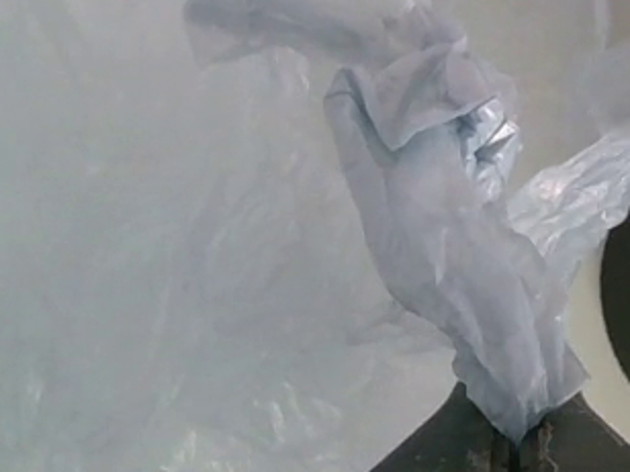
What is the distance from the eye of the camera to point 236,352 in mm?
412

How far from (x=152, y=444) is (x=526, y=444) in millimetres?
321

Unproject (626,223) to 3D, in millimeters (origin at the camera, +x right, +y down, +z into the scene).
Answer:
(217, -9, 586)

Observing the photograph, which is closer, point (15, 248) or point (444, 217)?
point (444, 217)

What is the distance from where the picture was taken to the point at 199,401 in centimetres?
40.5

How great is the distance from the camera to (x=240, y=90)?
43.9cm

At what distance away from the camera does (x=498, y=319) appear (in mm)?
107

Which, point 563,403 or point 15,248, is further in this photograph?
point 15,248

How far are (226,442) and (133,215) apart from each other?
108 millimetres

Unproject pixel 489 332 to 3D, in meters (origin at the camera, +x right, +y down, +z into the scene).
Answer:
(0.022, 0.012, 0.109)

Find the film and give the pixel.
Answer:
(475, 266)

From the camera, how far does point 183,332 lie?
409 mm

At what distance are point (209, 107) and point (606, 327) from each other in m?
0.32

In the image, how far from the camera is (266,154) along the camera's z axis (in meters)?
0.43

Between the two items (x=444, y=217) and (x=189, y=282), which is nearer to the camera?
(x=444, y=217)

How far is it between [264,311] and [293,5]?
28.8cm

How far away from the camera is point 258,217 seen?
1.393 feet

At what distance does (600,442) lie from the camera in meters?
0.09
